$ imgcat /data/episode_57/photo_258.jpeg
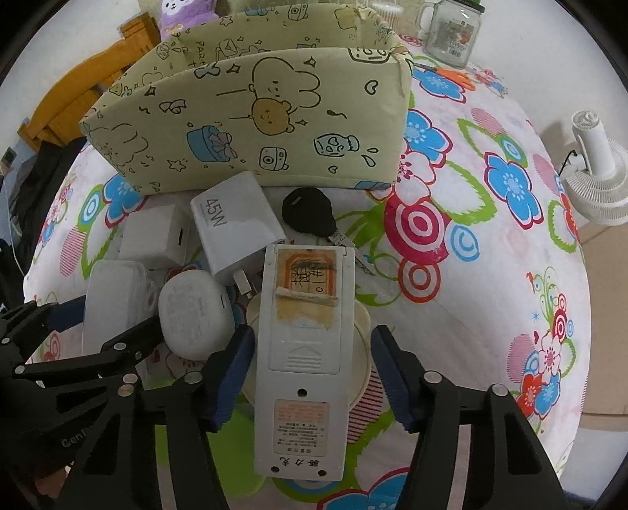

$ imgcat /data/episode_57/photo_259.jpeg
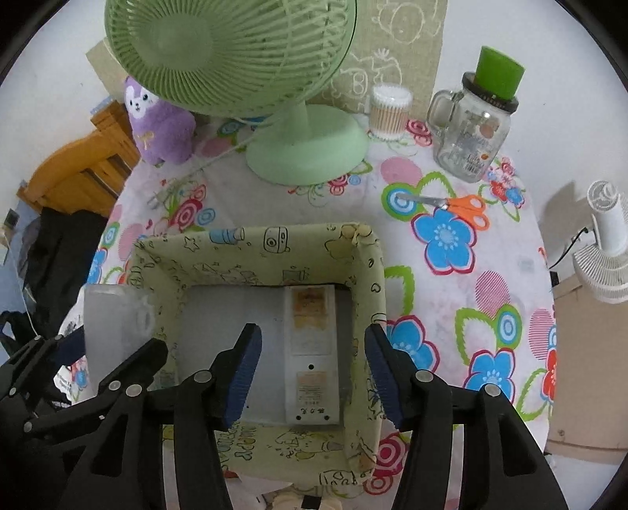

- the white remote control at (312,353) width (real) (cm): 4.4
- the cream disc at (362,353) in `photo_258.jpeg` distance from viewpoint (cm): 12.1
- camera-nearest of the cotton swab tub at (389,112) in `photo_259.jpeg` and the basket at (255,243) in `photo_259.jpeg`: basket
